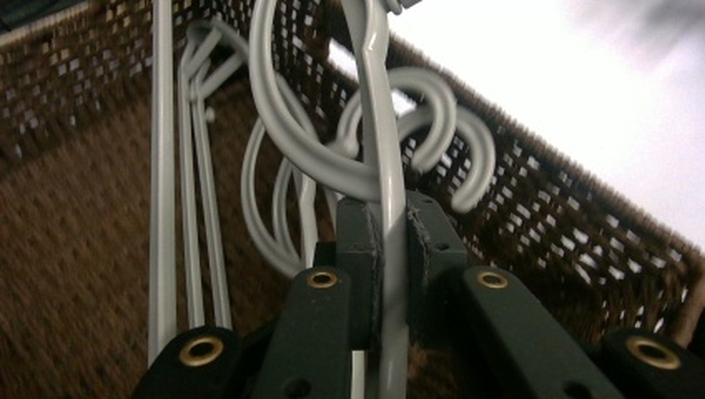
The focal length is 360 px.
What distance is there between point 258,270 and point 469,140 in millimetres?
161

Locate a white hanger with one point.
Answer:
(378, 125)

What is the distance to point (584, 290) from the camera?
208 mm

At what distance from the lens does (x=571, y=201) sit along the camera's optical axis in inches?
7.10

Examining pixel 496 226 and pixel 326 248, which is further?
pixel 496 226

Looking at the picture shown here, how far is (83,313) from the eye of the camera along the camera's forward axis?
229 mm

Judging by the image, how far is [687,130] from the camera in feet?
1.178

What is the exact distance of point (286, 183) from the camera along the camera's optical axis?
272 mm

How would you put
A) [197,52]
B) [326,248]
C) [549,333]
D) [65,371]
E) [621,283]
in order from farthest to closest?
[197,52] → [65,371] → [621,283] → [326,248] → [549,333]

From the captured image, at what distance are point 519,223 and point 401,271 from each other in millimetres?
156

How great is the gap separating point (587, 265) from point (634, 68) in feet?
1.055

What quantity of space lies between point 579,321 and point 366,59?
19.7 centimetres

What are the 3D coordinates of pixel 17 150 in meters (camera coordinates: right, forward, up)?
(-0.254, 0.271, 0.037)

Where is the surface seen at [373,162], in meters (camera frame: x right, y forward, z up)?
(0.006, 0.104, 0.011)

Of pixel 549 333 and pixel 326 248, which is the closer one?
pixel 549 333

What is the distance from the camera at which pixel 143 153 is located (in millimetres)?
281

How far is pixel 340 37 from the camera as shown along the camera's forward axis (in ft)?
0.756

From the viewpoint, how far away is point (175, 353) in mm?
57
